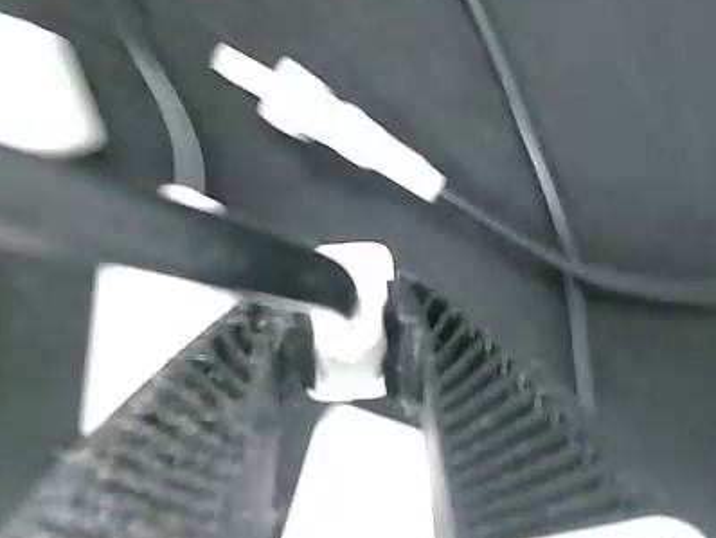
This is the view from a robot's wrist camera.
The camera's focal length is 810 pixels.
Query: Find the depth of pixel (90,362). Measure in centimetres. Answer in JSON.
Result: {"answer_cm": 20.1}
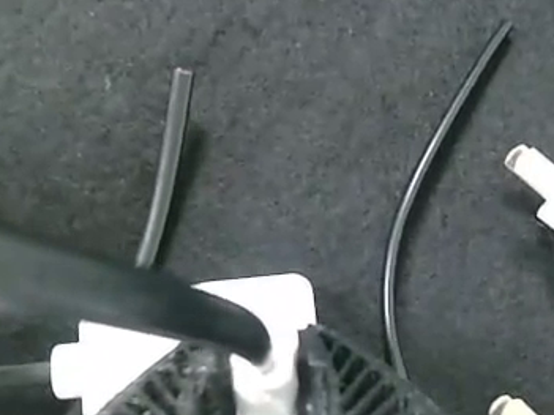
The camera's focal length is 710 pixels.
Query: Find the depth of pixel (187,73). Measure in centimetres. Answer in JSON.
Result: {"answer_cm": 17.9}
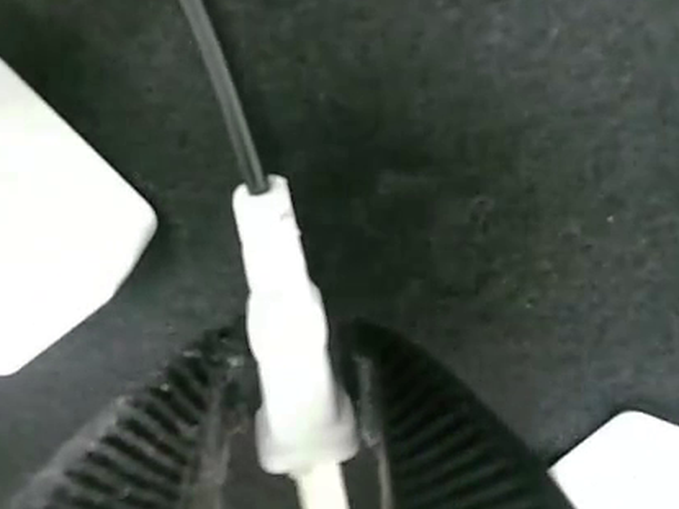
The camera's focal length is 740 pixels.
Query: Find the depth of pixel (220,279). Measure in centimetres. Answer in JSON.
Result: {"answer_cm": 12.3}
